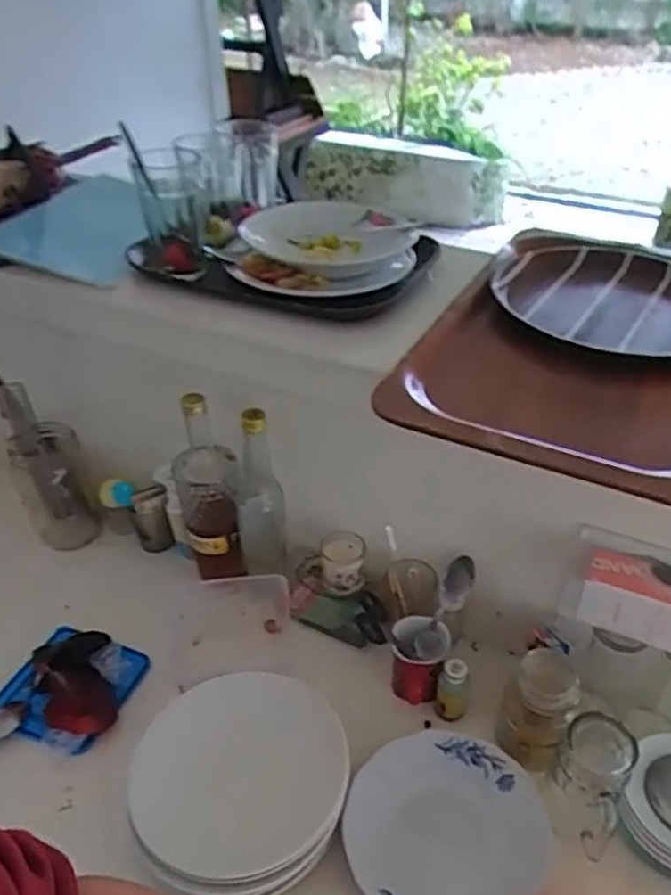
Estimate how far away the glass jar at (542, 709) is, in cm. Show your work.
Endpoints: (562, 653), (512, 757)
Real size ≈ 12.3 cm
Apparent size = √((562 - 512)² + (757 - 653)²) = 115 px
Focal length ≈ 690 px
Depth = focal length · real size / apparent size = 690 · 12.3 / 115 = 73.8 cm
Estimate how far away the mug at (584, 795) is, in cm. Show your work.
Endpoints: (611, 716), (565, 839)
Real size ≈ 13.1 cm
Apparent size = √((611 - 565)² + (839 - 716)²) = 131 px
Depth = focal length · real size / apparent size = 690 · 13.1 / 131 = 69.0 cm
